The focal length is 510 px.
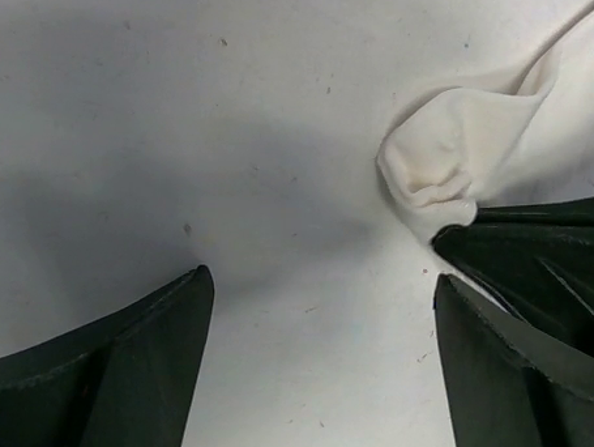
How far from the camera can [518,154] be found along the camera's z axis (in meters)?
0.21

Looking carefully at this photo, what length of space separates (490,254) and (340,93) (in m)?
0.09

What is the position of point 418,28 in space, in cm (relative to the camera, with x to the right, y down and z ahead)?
(3.7, -5.9, 15.1)

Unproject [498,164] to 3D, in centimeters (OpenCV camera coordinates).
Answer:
(7.9, -2.3, 19.3)

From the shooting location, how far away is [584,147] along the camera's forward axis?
23.1 cm

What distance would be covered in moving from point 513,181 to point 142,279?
0.512 feet

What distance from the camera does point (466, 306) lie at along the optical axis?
11.1 cm

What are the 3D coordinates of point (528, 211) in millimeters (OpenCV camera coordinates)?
(87, -5, 186)

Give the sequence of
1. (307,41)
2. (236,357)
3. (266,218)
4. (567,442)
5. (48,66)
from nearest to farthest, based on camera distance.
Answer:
(567,442)
(48,66)
(307,41)
(266,218)
(236,357)

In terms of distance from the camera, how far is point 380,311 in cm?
21.0

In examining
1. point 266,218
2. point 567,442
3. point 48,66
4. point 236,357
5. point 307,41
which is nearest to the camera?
point 567,442

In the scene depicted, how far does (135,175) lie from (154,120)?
15 mm

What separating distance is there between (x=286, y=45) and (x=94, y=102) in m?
0.05

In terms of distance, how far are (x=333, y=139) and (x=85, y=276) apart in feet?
0.26

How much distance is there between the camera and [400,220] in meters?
0.19

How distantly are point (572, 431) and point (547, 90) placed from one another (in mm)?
159

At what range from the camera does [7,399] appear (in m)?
0.06

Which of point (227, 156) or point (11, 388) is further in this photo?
point (227, 156)

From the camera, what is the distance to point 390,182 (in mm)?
175

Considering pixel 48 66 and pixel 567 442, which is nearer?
pixel 567 442

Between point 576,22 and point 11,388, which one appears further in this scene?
point 576,22

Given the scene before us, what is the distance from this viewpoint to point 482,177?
194 mm

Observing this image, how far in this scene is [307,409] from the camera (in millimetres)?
216
